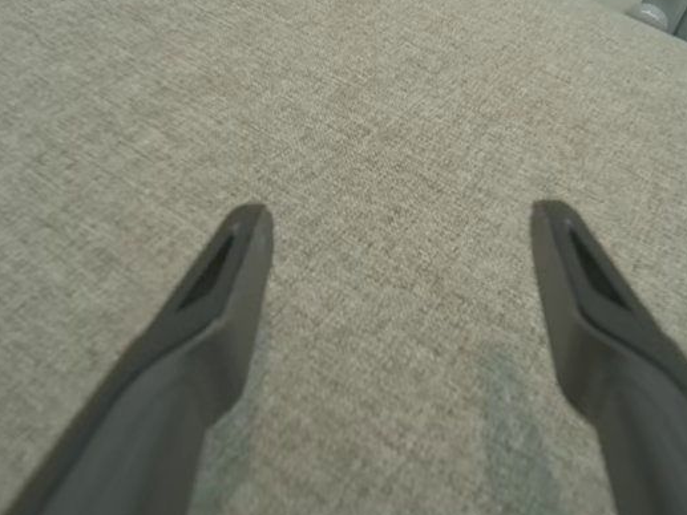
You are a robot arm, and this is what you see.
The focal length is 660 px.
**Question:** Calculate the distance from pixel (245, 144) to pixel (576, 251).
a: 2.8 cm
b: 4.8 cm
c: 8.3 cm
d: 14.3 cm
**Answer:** c: 8.3 cm

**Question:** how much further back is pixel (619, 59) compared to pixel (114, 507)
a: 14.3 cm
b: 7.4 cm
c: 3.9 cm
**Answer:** a: 14.3 cm

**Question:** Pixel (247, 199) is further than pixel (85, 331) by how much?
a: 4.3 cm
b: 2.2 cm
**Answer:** b: 2.2 cm

